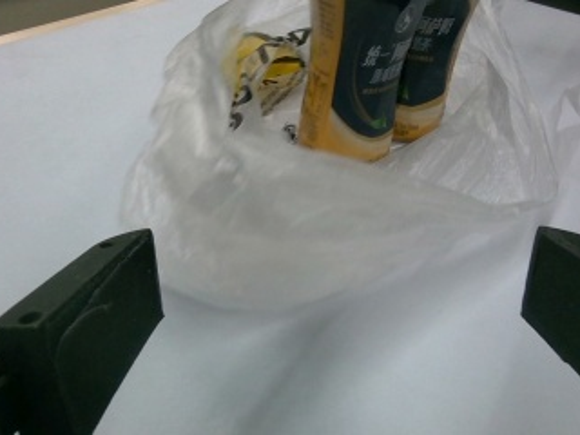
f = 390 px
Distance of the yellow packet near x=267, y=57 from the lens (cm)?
About 28.1 cm.
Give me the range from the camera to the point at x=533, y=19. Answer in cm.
About 44.7 cm.
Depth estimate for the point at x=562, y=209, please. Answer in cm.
About 24.3 cm.
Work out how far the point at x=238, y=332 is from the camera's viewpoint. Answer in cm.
About 18.3 cm.
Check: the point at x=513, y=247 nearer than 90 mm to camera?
Nope.
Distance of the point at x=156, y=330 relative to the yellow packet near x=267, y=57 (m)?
About 0.199 m.
